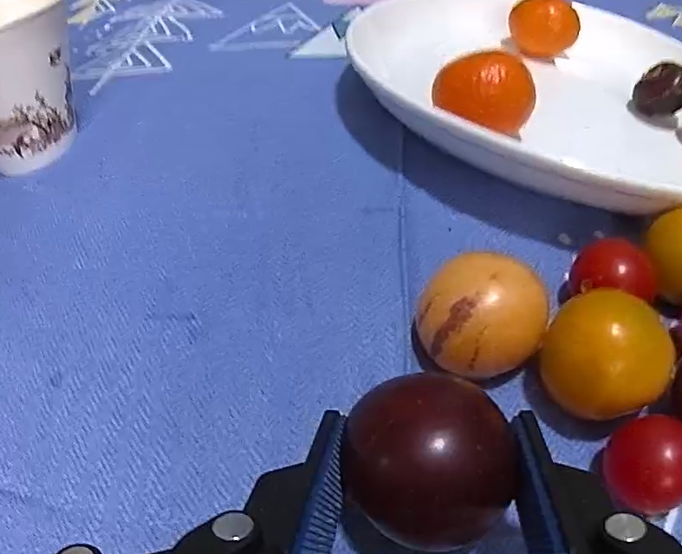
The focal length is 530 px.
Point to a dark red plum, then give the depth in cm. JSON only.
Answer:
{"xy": [431, 458], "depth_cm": 9.8}

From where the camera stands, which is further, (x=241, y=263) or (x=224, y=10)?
(x=224, y=10)

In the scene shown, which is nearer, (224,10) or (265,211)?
(265,211)

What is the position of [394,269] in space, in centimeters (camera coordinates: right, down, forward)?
(1.9, -0.3, 18.7)

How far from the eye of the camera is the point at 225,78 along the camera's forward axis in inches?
11.92

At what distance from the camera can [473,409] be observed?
0.345 ft

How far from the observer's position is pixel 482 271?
14.9 cm

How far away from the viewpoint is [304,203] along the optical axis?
0.214 metres

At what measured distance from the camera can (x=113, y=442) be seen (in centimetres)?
14.0

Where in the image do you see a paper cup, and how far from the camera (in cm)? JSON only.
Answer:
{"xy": [16, 81], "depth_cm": 20.7}

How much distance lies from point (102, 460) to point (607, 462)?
13.9 centimetres

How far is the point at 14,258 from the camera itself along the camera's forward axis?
193 mm

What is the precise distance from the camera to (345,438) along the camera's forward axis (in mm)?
111

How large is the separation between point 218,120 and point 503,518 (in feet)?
0.745

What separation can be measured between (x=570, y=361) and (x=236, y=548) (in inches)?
3.80

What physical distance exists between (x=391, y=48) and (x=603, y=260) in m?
0.189

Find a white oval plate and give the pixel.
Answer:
(574,159)

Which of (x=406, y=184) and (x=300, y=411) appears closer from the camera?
(x=300, y=411)

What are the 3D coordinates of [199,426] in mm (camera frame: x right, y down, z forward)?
(-41, 42, 145)

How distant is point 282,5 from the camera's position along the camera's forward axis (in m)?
0.397
